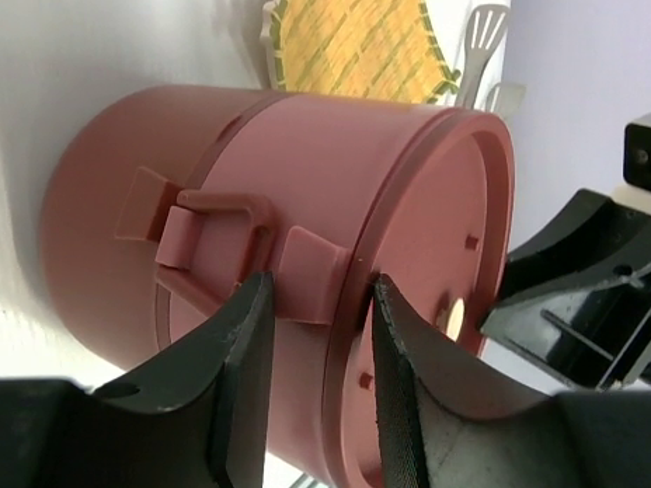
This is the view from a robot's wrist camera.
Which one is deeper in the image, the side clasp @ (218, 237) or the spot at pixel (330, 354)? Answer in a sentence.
That's the side clasp @ (218, 237).

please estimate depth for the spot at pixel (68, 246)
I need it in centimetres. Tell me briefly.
About 22.1 cm.

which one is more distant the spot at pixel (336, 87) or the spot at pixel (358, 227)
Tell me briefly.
Farther: the spot at pixel (336, 87)

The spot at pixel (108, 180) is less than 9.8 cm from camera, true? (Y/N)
N

